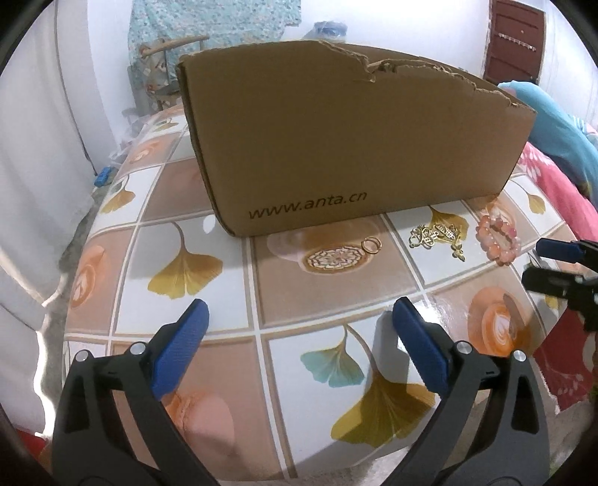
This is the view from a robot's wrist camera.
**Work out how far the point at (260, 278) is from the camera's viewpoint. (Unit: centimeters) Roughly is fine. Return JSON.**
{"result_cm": 13}

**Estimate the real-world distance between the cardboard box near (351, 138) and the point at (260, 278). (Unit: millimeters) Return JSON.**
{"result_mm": 91}

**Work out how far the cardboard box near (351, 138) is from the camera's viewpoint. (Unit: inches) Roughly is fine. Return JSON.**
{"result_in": 4}

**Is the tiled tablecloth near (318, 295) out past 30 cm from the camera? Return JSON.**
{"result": false}

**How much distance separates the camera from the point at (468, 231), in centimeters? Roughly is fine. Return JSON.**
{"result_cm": 15}

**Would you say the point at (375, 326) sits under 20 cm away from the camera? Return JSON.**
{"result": true}

